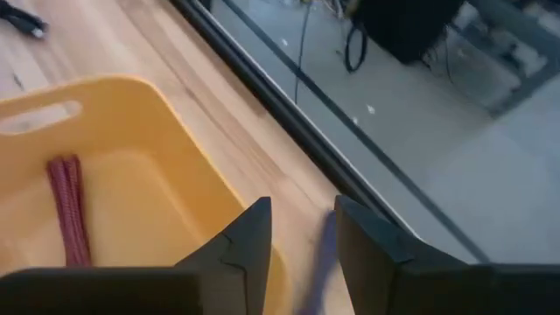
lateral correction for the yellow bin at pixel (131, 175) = Left.
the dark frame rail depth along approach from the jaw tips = 9.0 in.
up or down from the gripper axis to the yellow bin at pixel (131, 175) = Down.
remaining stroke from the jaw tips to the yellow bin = 5.1 in.
